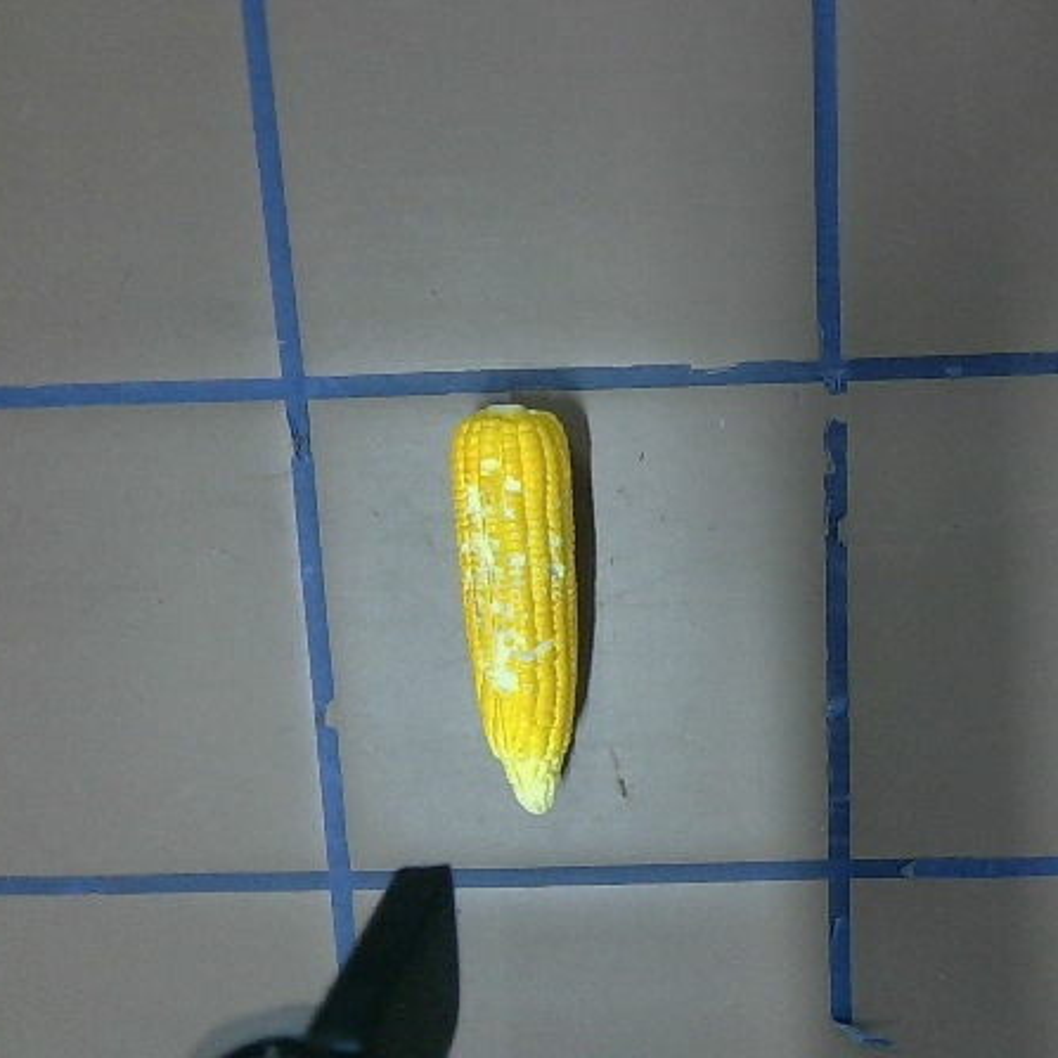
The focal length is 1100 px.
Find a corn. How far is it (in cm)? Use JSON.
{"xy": [512, 479], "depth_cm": 43.9}
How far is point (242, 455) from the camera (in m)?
0.487
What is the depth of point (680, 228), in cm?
46.8
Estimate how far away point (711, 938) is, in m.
0.526
